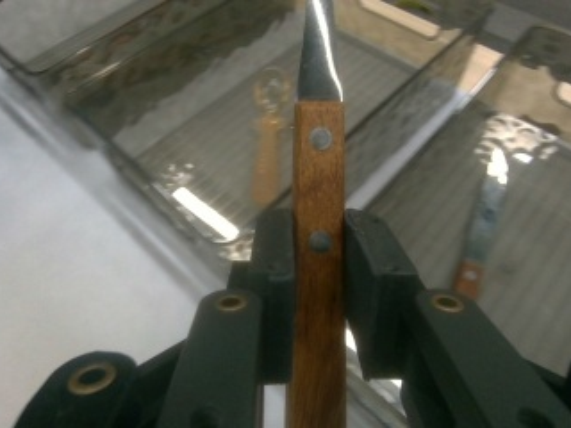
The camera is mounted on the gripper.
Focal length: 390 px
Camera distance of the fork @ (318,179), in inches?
Close to 3.3 in.
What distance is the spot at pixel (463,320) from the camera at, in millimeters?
Close to 63 mm.
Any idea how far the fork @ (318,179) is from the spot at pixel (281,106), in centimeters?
The distance is about 25.3 cm.
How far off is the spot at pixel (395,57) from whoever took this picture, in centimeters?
Estimated at 35.7 cm.
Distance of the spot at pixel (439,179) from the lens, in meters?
Maybe 0.285 m.
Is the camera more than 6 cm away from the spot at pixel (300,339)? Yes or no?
yes
